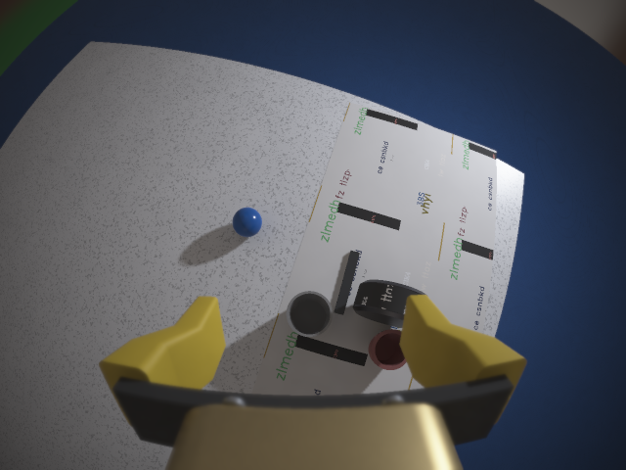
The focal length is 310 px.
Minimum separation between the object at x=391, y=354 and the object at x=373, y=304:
7 mm
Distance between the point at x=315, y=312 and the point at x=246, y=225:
135 mm
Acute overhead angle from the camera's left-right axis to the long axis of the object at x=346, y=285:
74°
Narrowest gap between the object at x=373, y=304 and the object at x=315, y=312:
23 mm
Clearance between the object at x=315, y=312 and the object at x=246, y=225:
98 mm
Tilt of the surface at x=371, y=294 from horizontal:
48°
